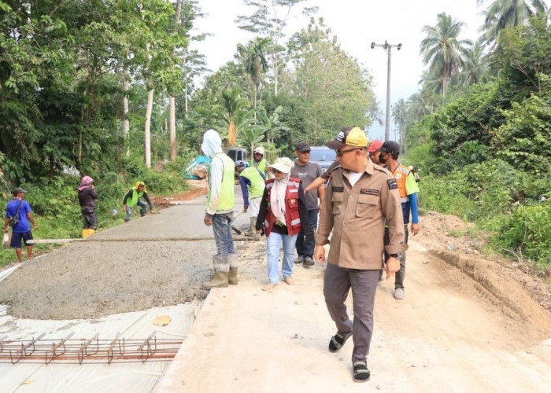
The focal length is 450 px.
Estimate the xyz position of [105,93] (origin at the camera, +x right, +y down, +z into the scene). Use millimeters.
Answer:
(-5626, -3417, 14992)

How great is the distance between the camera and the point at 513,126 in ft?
41.6

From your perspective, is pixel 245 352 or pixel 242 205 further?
pixel 242 205

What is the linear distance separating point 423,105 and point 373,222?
69189mm

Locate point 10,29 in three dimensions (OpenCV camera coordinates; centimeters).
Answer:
(-621, -392, 1065)

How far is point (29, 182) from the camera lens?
13344mm

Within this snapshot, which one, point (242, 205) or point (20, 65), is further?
point (242, 205)

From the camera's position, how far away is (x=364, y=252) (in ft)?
10.6

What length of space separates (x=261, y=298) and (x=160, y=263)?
2.43 m

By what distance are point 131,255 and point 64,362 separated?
329 centimetres

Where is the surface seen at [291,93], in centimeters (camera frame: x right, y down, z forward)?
(174, -1108, 4897)

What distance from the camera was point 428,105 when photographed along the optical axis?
195ft

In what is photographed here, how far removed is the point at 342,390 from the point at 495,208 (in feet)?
26.0

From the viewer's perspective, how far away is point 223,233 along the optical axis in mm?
5332

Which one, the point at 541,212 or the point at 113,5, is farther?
the point at 113,5

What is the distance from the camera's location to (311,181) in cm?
617

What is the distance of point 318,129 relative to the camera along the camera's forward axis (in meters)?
43.8

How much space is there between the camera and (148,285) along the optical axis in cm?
591

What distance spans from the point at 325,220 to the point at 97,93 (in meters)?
13.1

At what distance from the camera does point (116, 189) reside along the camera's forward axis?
15.7 meters

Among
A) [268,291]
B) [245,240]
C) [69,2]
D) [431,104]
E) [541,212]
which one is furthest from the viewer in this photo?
[431,104]

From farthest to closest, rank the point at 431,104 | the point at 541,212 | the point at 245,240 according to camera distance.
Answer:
1. the point at 431,104
2. the point at 245,240
3. the point at 541,212

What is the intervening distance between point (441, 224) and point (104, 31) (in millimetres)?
9637
